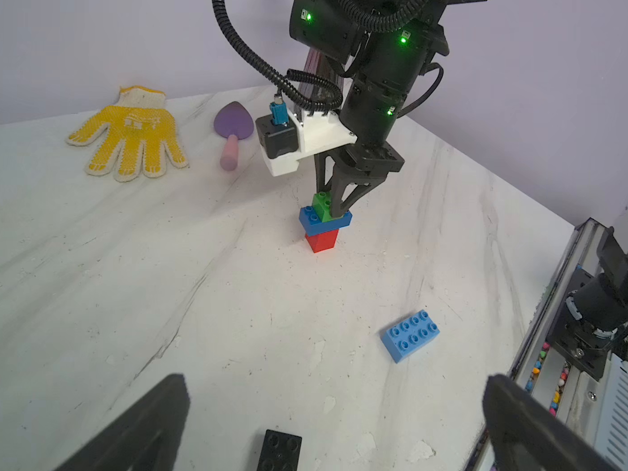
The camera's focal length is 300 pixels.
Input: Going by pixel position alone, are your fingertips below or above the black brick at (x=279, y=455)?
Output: The fingertips appear above the black brick at (x=279, y=455) in the image.
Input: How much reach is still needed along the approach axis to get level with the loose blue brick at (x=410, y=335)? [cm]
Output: 19.5 centimeters.
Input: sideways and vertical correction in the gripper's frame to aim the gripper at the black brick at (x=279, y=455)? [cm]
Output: The alignment correction needed for the black brick at (x=279, y=455) in the end effector's frame is 5.1 centimeters to the left and 18.7 centimeters down.
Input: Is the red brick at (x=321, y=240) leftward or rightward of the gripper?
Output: Left, I think.
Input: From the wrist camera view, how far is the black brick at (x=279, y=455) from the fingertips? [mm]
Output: Close to 208 millimeters.
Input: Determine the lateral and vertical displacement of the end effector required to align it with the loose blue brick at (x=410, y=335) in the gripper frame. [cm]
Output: Move the gripper 8.1 centimeters to the right and 18.3 centimeters down.
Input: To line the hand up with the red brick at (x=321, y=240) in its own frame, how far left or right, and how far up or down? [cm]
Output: The sideways and vertical offset from the gripper's axis to the red brick at (x=321, y=240) is 2.7 centimeters to the left and 12.1 centimeters down.
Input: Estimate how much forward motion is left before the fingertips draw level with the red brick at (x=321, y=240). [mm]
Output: 294 millimeters forward.
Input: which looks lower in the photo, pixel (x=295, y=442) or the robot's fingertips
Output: In the photo, pixel (x=295, y=442) appears lower than the robot's fingertips.
